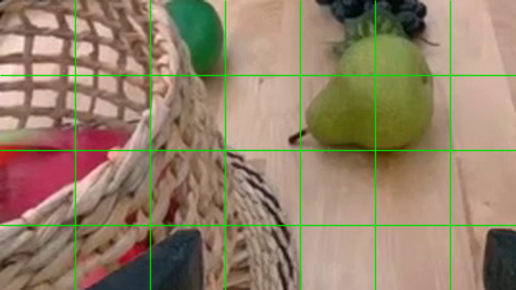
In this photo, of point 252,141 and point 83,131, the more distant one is point 252,141.
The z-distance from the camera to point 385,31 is 488 millimeters.
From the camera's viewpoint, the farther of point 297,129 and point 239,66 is point 239,66.
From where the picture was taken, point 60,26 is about 440 millimeters away.
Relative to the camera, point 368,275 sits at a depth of 387 millimeters.
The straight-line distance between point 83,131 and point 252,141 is 141 millimeters.
